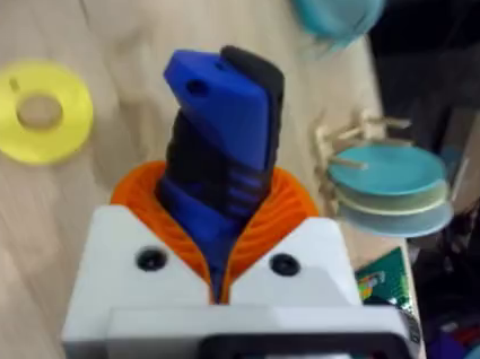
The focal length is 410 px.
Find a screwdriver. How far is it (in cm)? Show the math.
Pixel: (218, 162)
Edge pixels: (166, 169), (273, 178)
Apparent size = √((273 - 166)² + (178 - 169)²) = 107 px
Physical size ≈ 4.1 cm
Distance from the camera = focal length · physical size / apparent size = 410 · 4.1 / 107 = 15.7 cm
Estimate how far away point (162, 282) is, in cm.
11.2
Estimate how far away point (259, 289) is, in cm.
11.2
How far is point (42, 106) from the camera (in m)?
0.364
